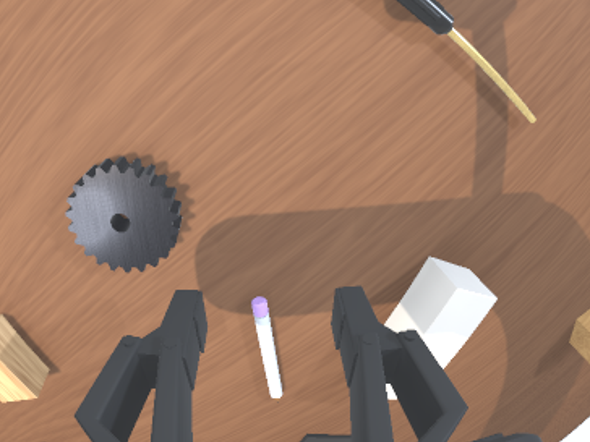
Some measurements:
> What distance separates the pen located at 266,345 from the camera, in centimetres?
20.3 centimetres
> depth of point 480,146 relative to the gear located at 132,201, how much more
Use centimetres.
3.5 centimetres
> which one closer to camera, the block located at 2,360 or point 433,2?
Point 433,2
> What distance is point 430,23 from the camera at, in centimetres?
13.8 centimetres
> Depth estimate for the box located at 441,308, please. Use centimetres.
18.2 centimetres
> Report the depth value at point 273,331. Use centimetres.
20.9 centimetres
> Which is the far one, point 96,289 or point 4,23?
Point 96,289
